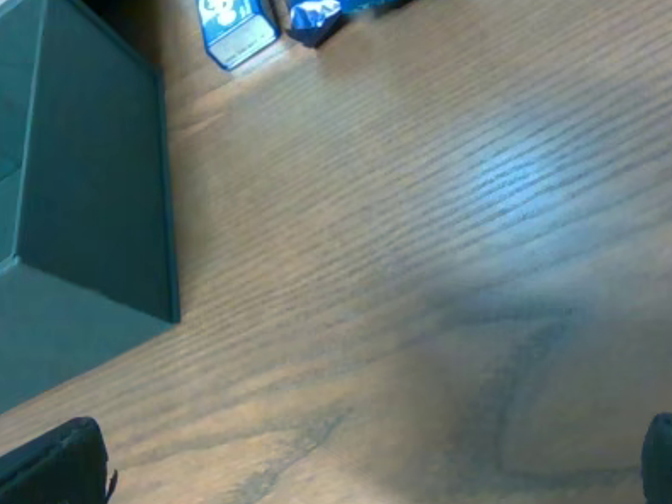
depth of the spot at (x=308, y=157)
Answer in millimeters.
The camera is 259 millimeters from the spot at (x=308, y=157).

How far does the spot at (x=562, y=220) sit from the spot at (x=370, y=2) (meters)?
approx 0.145 meters

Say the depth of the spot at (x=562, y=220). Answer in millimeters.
Close to 187 millimeters.

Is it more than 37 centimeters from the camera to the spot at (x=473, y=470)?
nope

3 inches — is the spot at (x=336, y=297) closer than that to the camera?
nope

